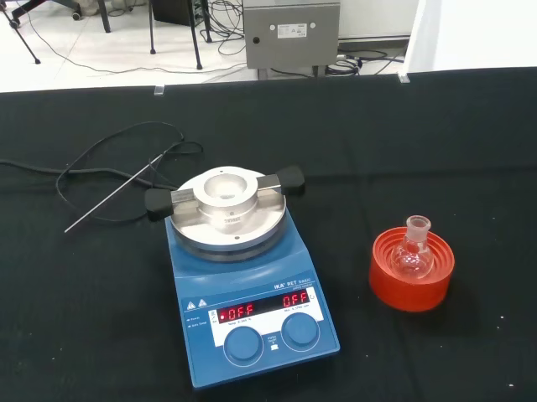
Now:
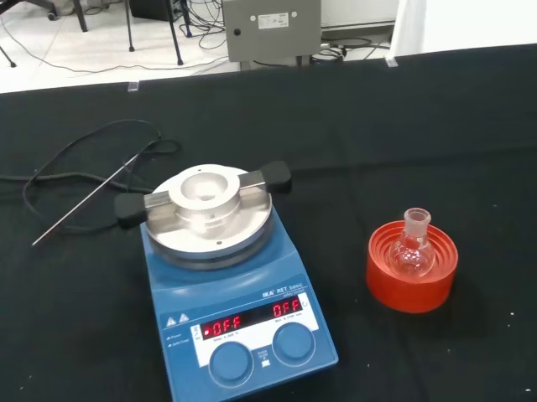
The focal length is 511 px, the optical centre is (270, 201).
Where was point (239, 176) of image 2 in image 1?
[257, 178]
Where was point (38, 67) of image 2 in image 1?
[61, 65]
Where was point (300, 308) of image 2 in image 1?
[308, 300]
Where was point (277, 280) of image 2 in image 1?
[287, 274]
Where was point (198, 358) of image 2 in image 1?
[214, 339]
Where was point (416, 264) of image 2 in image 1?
[416, 267]
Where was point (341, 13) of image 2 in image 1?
[358, 26]
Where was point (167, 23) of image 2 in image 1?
[188, 28]
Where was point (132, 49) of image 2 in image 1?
[153, 52]
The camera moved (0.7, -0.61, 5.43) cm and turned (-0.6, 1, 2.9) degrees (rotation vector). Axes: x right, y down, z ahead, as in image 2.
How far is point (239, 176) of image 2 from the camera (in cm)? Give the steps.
In image 1: (257, 178)
Lens distortion: small
With the camera's turn undone = (257, 178) rotated by (0.6, -1, -2.9) degrees = (247, 174)
Disparity in x = 247 - 239 = 8 px, too small to triangulate
Estimated depth ≈ 57.4 cm
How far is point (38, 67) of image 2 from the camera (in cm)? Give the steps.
In image 1: (61, 65)
Lens distortion: small
With the camera's turn undone = (61, 65) rotated by (0.6, -1, -2.9) degrees = (43, 69)
Disparity in x = 43 - 38 = 5 px, too small to triangulate
Estimated depth ≈ 273.3 cm
